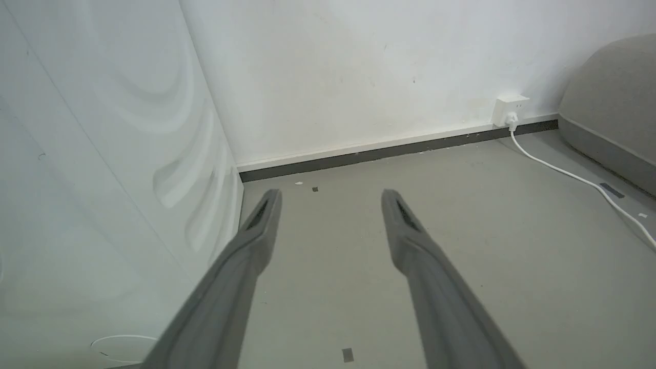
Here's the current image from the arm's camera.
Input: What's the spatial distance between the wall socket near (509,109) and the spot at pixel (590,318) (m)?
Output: 0.63 metres
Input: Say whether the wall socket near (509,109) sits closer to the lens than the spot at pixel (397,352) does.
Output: No
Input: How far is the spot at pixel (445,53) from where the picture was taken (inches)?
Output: 28 inches
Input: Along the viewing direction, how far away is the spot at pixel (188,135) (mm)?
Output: 459 millimetres
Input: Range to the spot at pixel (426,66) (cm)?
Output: 72 centimetres
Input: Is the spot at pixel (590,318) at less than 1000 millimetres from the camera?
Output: Yes
